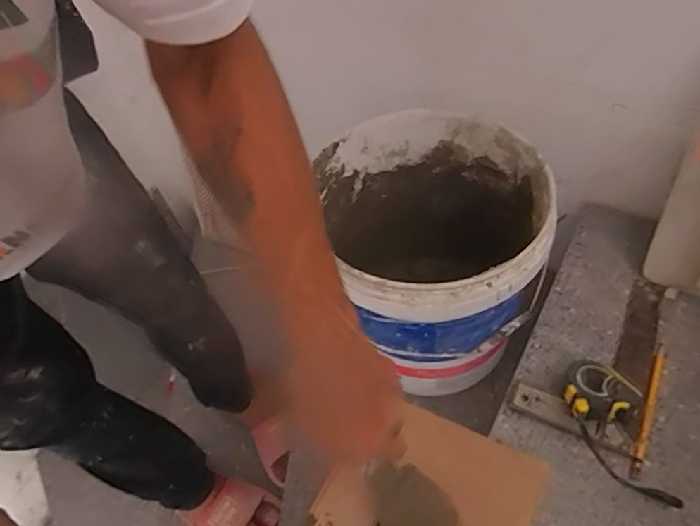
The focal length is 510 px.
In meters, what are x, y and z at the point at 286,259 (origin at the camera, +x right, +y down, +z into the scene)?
(-0.042, -0.002, 0.343)

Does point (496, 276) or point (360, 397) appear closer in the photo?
point (360, 397)

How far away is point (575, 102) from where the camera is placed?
66.4 cm

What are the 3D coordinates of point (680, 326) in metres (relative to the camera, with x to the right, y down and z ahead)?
(0.397, 0.076, 0.611)

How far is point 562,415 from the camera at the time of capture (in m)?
0.554

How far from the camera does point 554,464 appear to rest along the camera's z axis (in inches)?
20.90

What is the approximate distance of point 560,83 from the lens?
2.082 feet

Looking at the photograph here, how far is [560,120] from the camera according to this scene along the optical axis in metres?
0.698

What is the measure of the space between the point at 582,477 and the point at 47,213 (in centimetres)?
52.8

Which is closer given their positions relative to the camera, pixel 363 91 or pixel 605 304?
pixel 605 304

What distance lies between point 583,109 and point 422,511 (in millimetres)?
528

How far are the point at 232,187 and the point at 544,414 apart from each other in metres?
0.422

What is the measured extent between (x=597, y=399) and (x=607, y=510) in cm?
10.3

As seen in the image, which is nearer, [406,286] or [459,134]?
[406,286]

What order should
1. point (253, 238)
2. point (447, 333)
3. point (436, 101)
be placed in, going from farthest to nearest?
point (436, 101) > point (447, 333) > point (253, 238)

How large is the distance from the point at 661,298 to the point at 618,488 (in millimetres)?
250

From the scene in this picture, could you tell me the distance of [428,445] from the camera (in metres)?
0.550

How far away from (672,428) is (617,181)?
12.78 inches

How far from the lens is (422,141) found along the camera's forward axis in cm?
74.1

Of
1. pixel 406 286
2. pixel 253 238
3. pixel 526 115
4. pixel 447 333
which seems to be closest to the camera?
pixel 253 238

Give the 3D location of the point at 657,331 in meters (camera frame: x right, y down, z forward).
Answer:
(0.364, 0.081, 0.603)

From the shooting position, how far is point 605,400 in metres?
0.523

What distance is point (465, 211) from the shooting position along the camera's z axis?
0.765 meters
